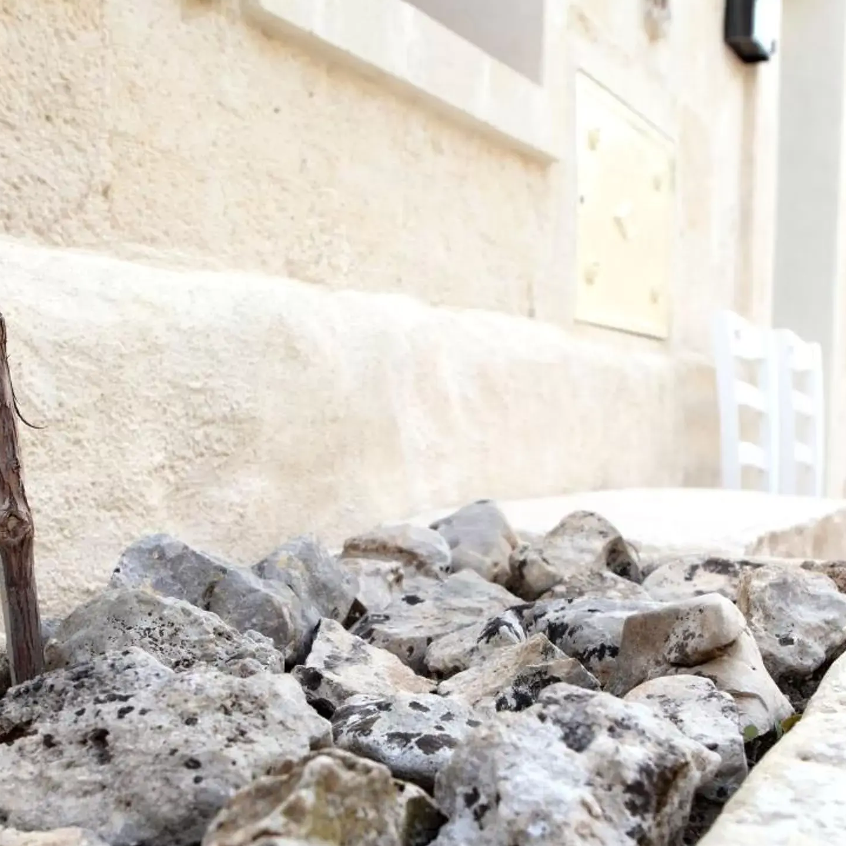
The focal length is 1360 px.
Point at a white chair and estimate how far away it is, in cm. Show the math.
Position in the image: (745, 400)
Opposite edges: (736, 315), (758, 488)
Size in the image = √((758 − 736)² + (488 − 315)²) = 174 px
Real size ≈ 38.9 cm
Distance = focal length × real size / size in the image = 1360 × 38.9 / 174 = 304.0 cm
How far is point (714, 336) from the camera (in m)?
3.12
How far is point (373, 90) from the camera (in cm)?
169.5
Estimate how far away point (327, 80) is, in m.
1.60
